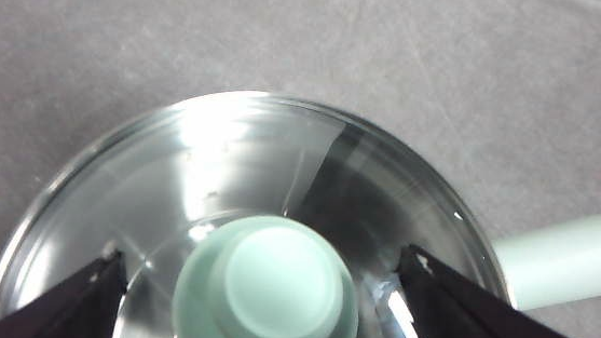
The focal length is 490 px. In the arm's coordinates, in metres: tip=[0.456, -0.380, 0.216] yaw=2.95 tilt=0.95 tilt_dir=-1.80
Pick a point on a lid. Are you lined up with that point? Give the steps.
Lid: pixel (208, 161)
Spot straight below the gripper: (267, 263)
Offset right in the picture ≈ -0.020 m
Offset up in the picture ≈ 0.056 m
Picture right, in the arm's axes = (cos(yaw), sin(yaw)) = (cos(2.95), sin(2.95)) = (-0.982, 0.190)
Picture up, in the arm's axes = (-sin(yaw), cos(yaw)) = (-0.190, -0.982)
Move = offset right × picture right + offset up × picture up = -0.020 × (-0.982, 0.190) + 0.056 × (-0.190, -0.982) = (0.009, -0.059) m
Target = tip + move = (0.456, -0.380) + (0.009, -0.059) = (0.465, -0.439) m
Length of the move = √(0.009² + (-0.059)²) = 0.060 m
Lined up (within 0.02 m)? 0.060 ≥ 0.02, so no
